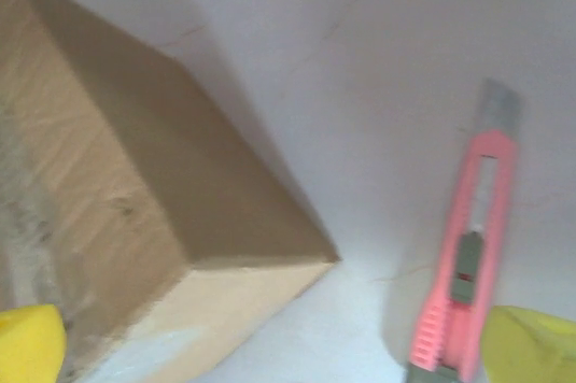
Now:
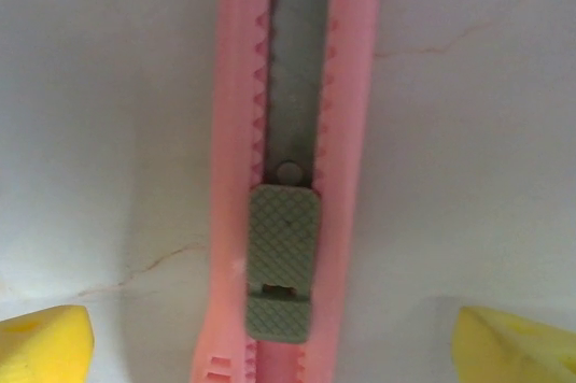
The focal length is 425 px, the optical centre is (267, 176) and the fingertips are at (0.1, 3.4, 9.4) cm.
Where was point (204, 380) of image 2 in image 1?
[422, 320]
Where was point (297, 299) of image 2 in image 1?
[471, 281]
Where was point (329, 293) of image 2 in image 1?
[482, 286]
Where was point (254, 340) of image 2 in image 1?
[451, 301]
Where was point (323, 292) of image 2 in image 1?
[479, 285]
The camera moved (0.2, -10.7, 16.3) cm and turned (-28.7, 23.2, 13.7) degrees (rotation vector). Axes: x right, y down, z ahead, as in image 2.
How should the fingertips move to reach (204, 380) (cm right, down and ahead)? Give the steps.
In image 1: (422, 320)
Lens distortion: small
Corrected for the turn = (422, 320) rotated by (28.7, -23.2, -13.7) degrees = (242, 81)
Disparity in y = 81 - 380 = -299 px
Pixels from centre = 81 - 176 = -95 px
Depth = (focal length · move down - pixels from centre · move ahead) / disparity = (425 · (-10.7) - (-95) · 16.3) / (-299) = (-4547.5 - (-1548.5)) / (-299) = -2999 / (-299) = 10.0 cm
Right of the camera = (x - centre x) · depth / focal length = (204 - 267) · 10.0 / 425 = -1.5 cm
Down from the camera = (y - centre y) · depth / focal length = (380 - 176) · 10.0 / 425 = 4.8 cm
From the fingertips = (right, down, depth) - fingertips = (-1.5, 4.8, 10.0) - (0.1, 3.4, 9.4) = (-1.6, 1.4, 0.6) cm
Between the fingers? maybe
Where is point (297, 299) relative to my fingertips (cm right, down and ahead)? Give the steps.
In image 1: (471, 281)
Lens distortion: small
Corrected for the turn = (471, 281) rotated by (28.7, -23.2, -13.7) degrees = (278, 35)
Disparity in y = 35 - 299 = -264 px
Pixels from centre = 35 - 176 = -141 px
Depth = (focal length · move down - pixels from centre · move ahead) / disparity = (425 · (-10.7) - (-141) · 16.3) / (-264) = (-4547.5 - (-2298.3)) / (-264) = -2249.2 / (-264) = 8.5 cm
Right of the camera = (x - centre x) · depth / focal length = (297 - 267) · 8.5 / 425 = 0.6 cm
Down from the camera = (y - centre y) · depth / focal length = (299 - 176) · 8.5 / 425 = 2.5 cm
From the fingertips = (right, down, depth) - fingertips = (0.6, 2.5, 8.5) - (0.1, 3.4, 9.4) = (0.5, -0.9, -0.9) cm
Between the fingers? maybe
